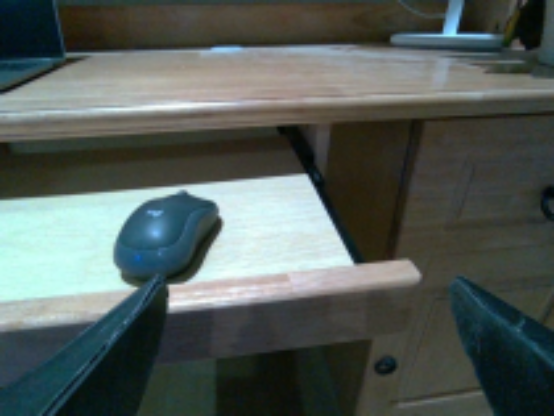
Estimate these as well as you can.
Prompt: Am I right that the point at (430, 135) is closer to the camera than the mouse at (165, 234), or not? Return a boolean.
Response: False

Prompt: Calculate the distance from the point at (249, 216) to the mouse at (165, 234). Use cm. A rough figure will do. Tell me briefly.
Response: I get 9 cm.

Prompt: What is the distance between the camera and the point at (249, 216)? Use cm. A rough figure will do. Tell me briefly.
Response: Looks like 29 cm.

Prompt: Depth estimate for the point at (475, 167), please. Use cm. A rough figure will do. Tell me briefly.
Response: That's 40 cm.

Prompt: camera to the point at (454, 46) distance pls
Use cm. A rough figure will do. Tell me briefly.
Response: About 66 cm.

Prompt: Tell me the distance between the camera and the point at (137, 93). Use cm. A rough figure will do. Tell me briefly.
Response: The point at (137, 93) sits about 35 cm away.

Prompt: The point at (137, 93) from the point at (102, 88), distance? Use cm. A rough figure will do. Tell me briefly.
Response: About 6 cm apart.

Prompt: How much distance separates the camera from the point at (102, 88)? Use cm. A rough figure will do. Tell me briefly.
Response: The camera is 38 cm from the point at (102, 88).

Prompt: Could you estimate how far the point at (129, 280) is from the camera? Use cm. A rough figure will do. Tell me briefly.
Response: The point at (129, 280) sits about 22 cm away.

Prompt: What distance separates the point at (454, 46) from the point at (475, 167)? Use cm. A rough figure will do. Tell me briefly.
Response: Approximately 39 cm.

